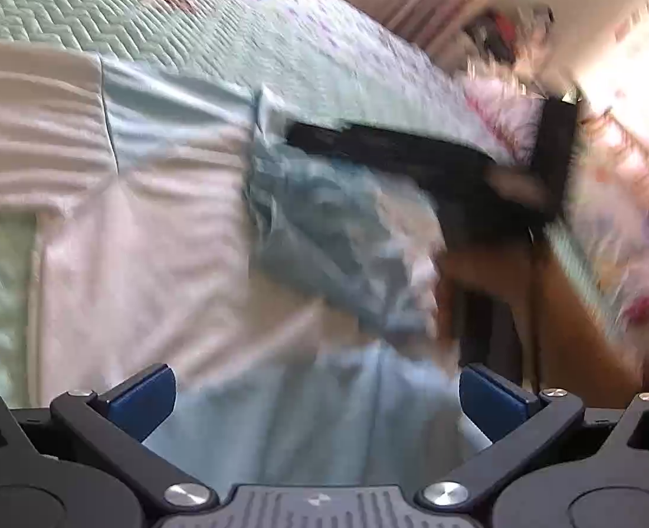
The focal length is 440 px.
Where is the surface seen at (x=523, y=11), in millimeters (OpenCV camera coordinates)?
(1151, -1450, 2039)

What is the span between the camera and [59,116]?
0.734ft

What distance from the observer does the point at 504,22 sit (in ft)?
6.500

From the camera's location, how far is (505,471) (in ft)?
0.215

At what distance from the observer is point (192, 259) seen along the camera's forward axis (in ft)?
0.756

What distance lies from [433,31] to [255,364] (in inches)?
93.60

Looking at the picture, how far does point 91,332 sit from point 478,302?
22.2 cm

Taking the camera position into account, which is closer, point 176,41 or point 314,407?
point 314,407

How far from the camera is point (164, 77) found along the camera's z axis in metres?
0.322

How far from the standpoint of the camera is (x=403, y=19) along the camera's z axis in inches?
81.92

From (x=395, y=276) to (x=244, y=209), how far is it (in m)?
0.124

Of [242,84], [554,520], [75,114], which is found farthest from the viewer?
[242,84]

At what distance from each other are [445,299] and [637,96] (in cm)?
203.1

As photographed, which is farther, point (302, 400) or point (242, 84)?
point (242, 84)

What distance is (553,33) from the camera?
203.7cm

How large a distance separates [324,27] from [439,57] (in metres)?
1.580

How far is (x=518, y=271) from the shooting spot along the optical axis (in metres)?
0.247

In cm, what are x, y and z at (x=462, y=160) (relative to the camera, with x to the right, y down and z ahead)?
(7.9, -5.9, 23.8)

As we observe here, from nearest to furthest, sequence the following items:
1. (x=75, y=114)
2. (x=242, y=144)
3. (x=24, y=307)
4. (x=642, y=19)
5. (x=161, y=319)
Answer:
1. (x=24, y=307)
2. (x=161, y=319)
3. (x=75, y=114)
4. (x=242, y=144)
5. (x=642, y=19)

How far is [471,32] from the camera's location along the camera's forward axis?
201.0 cm

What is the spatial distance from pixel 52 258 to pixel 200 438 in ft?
0.341

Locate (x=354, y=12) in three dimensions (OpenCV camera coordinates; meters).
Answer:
(0.097, -0.802, 1.239)

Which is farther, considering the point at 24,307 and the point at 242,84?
the point at 242,84
